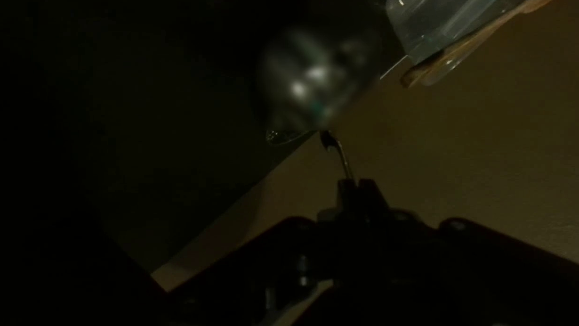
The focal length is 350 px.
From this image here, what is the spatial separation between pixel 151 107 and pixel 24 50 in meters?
0.098

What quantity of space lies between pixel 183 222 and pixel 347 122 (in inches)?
12.47

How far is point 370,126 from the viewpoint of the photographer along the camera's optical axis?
1.955 ft

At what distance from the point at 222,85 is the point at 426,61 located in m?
0.170

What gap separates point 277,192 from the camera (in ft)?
1.994

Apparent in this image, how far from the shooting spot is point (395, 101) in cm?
59.4

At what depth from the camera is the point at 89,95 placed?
0.687ft

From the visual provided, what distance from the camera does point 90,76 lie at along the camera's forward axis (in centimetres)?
19.9

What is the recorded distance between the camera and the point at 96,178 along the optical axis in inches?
11.20

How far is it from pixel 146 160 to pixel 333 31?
0.643 ft

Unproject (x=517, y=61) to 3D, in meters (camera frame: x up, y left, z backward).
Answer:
(0.166, -0.371, -0.562)

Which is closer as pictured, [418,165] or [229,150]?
[229,150]

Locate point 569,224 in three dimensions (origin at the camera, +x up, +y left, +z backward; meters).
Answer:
(-0.091, -0.419, -0.514)

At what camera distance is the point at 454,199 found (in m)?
0.553

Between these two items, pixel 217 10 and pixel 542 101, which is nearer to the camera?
pixel 217 10

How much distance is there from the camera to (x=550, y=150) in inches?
21.02

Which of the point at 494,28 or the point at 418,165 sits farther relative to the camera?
the point at 418,165
